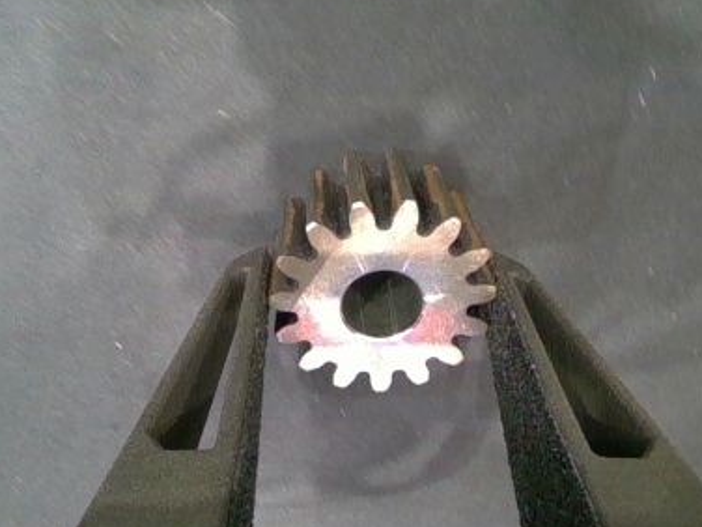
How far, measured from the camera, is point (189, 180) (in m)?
0.122

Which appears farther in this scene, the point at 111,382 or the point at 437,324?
the point at 111,382

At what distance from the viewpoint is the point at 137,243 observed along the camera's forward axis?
5.05 inches

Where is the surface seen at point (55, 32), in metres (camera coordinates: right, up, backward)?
(-0.053, 0.041, -0.106)

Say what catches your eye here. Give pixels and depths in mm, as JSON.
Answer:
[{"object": "small gear", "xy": [378, 303], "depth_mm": 118}]

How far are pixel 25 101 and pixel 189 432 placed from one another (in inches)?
2.85

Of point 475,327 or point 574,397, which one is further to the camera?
point 475,327

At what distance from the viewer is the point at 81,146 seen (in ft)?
0.383

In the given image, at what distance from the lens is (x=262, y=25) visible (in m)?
0.108

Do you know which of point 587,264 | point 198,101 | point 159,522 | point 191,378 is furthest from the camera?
point 587,264

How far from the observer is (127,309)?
13.7 centimetres

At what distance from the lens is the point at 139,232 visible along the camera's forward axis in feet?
0.416

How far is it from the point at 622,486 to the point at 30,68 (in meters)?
0.116

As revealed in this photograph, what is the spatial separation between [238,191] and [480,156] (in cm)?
4.9

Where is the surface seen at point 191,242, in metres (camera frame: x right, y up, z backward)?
(-0.034, 0.005, -0.129)

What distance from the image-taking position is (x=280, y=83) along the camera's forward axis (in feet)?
0.373

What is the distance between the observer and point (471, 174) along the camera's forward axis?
0.125 metres

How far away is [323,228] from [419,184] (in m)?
0.026
